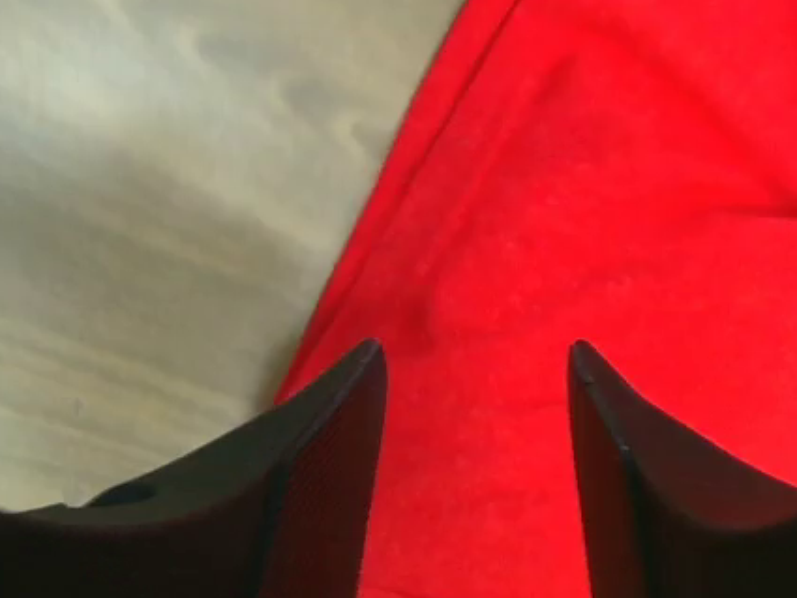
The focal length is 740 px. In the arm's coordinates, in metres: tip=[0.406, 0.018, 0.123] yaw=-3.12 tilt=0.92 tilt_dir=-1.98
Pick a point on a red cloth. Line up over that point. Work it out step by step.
Red cloth: pixel (751, 128)
Where the gripper would land: (341, 306)
Gap right in the picture ≈ 0.168 m
Gap up in the picture ≈ 0.063 m
Picture right, in the arm's axes = (cos(yaw), sin(yaw)) = (cos(-3.12), sin(-3.12)) = (-1.000, -0.022)
Picture up, in the arm's axes = (-sin(yaw), cos(yaw)) = (0.022, -1.000)
Move = gap right × picture right + gap up × picture up = 0.168 × (-1.000, -0.022) + 0.063 × (0.022, -1.000) = (-0.167, -0.067) m
New position = tip + move = (0.406, 0.018) + (-0.167, -0.067) = (0.239, -0.049) m
Distance to move = √((-0.167)² + (-0.067)²) = 0.180 m
Lined up already (within 0.02 m)? 0.180 ≥ 0.02, so no
